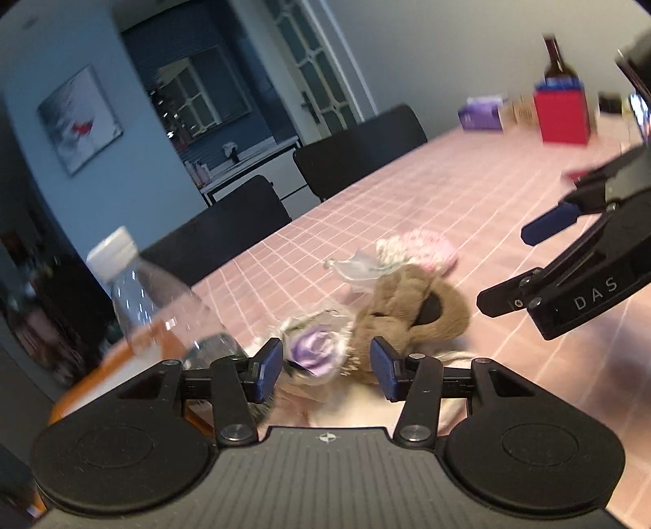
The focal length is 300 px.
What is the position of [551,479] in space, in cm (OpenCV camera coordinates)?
(4.7, 4.3, 3.9)

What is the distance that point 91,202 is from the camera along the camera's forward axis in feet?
4.883

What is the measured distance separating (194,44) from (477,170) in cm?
267.2

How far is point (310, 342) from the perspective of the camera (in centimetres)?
22.7

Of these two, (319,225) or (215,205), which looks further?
(215,205)

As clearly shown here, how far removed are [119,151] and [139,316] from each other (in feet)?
6.473

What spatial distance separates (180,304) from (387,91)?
130.2 cm

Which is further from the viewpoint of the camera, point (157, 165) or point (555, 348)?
point (157, 165)

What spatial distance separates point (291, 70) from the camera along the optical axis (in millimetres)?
1788

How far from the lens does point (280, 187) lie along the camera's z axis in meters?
2.139

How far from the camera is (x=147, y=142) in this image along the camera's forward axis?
61.37 inches

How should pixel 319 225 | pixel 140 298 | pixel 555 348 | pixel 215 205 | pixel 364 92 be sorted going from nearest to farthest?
1. pixel 140 298
2. pixel 555 348
3. pixel 319 225
4. pixel 215 205
5. pixel 364 92

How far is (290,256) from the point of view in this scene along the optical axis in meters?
0.573

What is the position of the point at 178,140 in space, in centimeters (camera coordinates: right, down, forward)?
(-122.5, -106.9, 207.4)

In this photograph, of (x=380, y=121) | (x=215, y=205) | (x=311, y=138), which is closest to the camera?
(x=215, y=205)

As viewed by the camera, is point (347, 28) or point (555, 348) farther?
point (347, 28)

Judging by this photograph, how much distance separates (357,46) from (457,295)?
4.286 ft

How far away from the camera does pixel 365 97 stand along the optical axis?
1.256 metres

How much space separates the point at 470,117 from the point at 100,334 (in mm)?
3617

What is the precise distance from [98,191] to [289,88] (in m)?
1.487

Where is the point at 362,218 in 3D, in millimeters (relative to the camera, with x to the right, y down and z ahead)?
(64, -106, 580)

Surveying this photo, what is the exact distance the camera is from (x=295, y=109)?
1944 millimetres

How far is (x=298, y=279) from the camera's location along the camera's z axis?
0.496 meters
